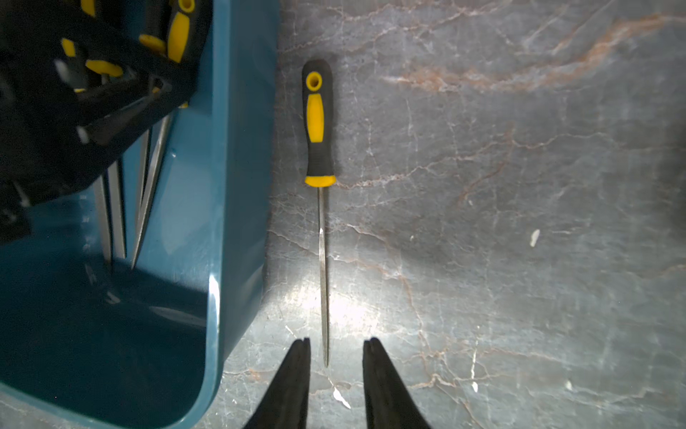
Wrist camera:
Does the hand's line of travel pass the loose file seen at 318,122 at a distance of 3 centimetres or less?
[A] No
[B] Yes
[A]
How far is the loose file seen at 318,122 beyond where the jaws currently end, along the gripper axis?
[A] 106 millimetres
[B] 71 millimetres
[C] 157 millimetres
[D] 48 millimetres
[B]
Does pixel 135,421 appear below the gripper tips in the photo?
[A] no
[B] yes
[B]
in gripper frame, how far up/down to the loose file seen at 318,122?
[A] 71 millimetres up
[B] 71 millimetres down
[A]
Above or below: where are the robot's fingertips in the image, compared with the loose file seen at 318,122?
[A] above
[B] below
[B]
